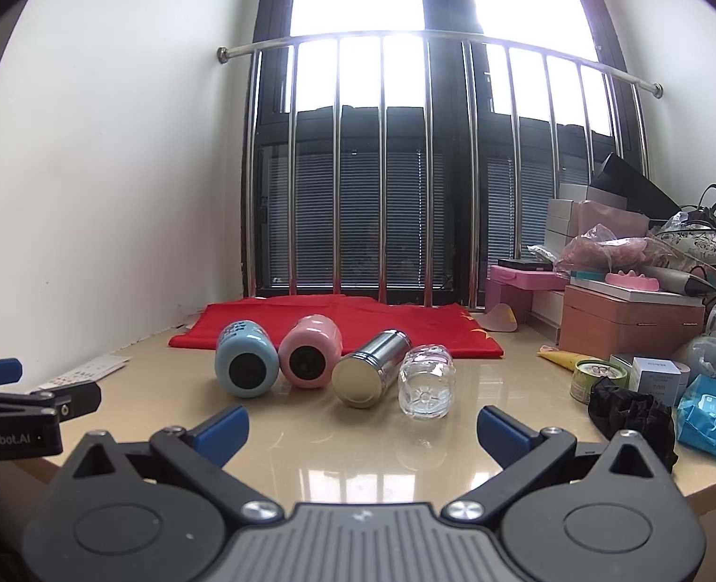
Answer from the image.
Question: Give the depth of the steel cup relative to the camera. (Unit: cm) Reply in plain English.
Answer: It's roughly 38.0 centimetres from the lens.

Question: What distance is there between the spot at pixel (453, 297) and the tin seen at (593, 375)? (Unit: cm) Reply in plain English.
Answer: I get 71.5 centimetres.

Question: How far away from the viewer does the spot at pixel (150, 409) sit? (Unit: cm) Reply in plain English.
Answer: 36.8 centimetres from the camera.

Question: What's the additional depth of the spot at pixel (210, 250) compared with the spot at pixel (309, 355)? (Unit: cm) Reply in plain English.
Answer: 60.0 centimetres farther.

